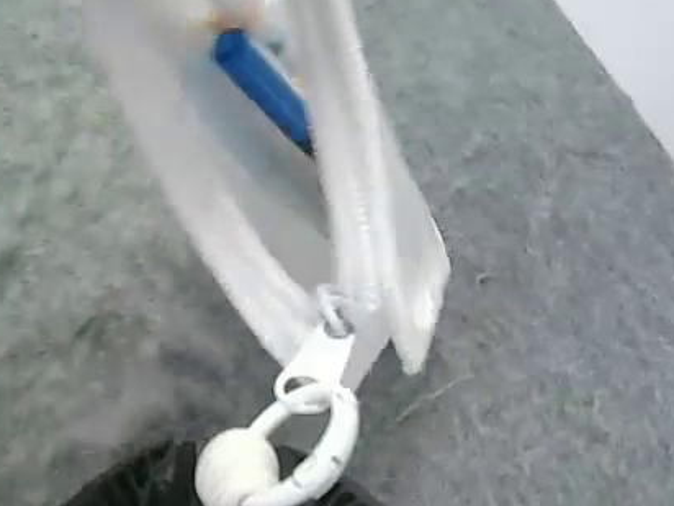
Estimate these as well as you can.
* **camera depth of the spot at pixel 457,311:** 316 millimeters.
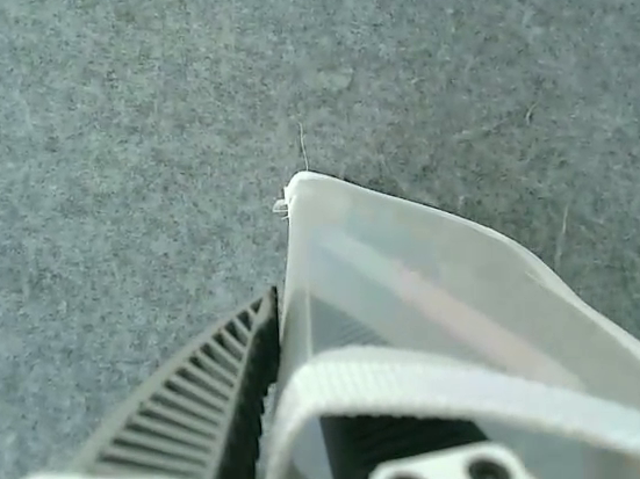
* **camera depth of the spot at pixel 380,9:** 254 millimeters.
